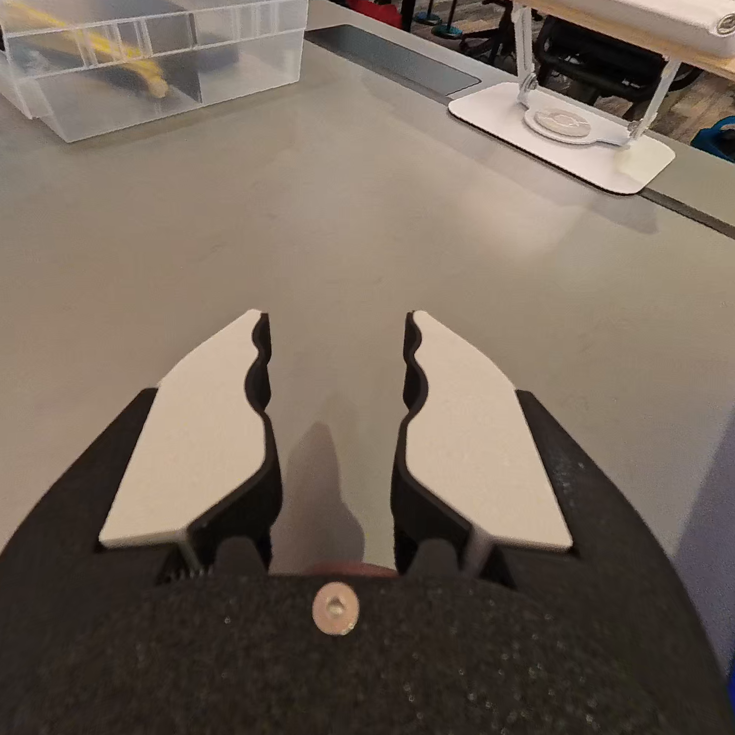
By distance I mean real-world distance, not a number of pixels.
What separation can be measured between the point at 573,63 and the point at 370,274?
6.214 feet

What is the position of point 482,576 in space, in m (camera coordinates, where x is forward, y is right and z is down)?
(0.069, 0.019, 0.035)

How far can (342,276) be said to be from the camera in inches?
10.15

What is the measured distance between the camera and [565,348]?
0.253 metres

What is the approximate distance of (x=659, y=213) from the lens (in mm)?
369

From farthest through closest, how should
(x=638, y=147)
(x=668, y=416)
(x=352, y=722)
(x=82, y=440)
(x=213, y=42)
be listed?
(x=638, y=147) > (x=213, y=42) > (x=668, y=416) > (x=82, y=440) > (x=352, y=722)

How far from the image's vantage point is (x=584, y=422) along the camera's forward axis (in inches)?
8.82

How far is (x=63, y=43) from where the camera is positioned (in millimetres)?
246

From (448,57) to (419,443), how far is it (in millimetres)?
673

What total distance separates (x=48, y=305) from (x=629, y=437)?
1.099 feet

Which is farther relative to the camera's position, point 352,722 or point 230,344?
point 230,344

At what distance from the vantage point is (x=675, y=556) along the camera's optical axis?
191mm

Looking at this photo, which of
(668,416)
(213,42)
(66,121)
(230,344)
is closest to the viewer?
(230,344)

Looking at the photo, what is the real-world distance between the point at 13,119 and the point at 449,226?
15.39 inches

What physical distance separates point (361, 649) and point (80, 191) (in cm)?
34.7

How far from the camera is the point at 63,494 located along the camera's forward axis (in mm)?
64

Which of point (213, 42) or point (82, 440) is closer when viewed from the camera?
point (82, 440)

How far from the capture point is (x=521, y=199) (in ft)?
1.144

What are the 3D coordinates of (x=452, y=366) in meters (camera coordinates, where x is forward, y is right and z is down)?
(0.101, 0.021, -0.001)

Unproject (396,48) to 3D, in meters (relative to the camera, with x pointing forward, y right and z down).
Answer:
(0.534, 0.040, -0.469)

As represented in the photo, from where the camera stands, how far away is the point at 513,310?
0.872ft

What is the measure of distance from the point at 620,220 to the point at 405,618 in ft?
1.339
